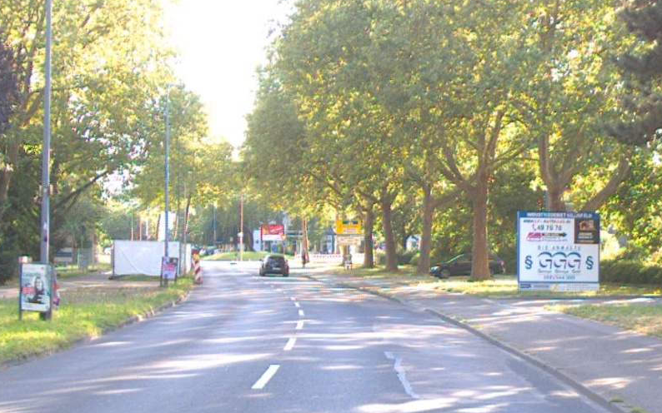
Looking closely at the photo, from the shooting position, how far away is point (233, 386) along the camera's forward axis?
1551 centimetres

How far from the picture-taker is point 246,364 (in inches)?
747

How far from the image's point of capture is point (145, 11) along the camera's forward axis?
61076 mm

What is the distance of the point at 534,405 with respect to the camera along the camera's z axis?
14.2 m

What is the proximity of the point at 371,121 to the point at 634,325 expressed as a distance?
37220 millimetres

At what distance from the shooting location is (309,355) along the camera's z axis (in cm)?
2058

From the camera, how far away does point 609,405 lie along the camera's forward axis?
14.3m

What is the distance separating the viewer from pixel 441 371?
1769 centimetres

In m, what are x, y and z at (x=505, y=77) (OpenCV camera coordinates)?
(5.81, -4.12, 44.56)

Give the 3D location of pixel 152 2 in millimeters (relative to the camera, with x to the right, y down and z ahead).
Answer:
(-7874, -8656, 61117)

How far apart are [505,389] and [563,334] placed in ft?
38.1

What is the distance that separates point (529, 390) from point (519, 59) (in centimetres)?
2948

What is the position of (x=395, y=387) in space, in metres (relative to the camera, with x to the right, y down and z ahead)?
(0.75, 2.00, 15.56)

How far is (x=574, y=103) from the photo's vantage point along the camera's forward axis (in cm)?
4408

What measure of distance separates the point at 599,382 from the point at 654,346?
6.19m

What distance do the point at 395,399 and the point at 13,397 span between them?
4.21 m

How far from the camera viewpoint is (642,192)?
6037cm
